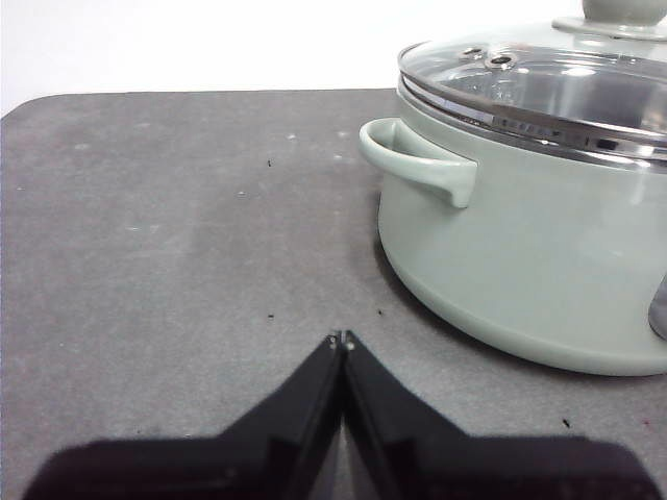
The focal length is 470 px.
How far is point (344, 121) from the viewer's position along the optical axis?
2.010 feet

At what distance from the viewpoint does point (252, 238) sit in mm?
382

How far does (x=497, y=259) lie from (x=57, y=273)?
0.296 metres

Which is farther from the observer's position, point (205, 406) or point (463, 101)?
point (205, 406)

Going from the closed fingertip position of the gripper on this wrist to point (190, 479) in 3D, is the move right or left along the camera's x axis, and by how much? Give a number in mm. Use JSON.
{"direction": "left", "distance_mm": 17}

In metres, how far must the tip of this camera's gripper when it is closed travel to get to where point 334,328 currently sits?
0.176

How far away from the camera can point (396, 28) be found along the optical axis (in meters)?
0.728

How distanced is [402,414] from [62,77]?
774 mm

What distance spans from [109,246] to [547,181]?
1.026 feet

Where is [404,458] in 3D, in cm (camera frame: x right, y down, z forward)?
(0.8, 2.6, 6.0)

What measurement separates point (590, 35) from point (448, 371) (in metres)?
0.198

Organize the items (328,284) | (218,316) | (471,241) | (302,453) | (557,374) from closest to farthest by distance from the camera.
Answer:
(302,453) → (471,241) → (557,374) → (218,316) → (328,284)

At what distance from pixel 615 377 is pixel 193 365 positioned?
239 mm

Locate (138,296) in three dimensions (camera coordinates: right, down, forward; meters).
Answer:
(-0.136, 0.031, 0.318)

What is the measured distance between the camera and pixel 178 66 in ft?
2.298

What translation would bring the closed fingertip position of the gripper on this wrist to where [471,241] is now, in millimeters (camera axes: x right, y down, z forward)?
(65, -34, 117)

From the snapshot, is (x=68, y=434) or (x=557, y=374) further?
(x=557, y=374)

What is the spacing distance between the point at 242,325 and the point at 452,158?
163 millimetres

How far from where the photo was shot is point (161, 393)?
25.3cm

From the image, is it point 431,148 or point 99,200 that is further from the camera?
point 99,200

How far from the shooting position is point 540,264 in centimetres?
22.3

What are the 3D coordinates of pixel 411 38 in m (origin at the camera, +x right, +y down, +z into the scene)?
(0.109, -0.332, 0.740)

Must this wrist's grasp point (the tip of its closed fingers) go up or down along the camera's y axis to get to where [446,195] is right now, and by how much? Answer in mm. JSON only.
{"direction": "up", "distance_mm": 57}

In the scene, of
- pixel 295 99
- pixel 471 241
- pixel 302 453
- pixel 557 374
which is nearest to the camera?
pixel 302 453

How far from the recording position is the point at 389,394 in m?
0.093

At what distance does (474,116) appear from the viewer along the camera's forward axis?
216mm

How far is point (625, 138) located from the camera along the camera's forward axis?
0.606 feet
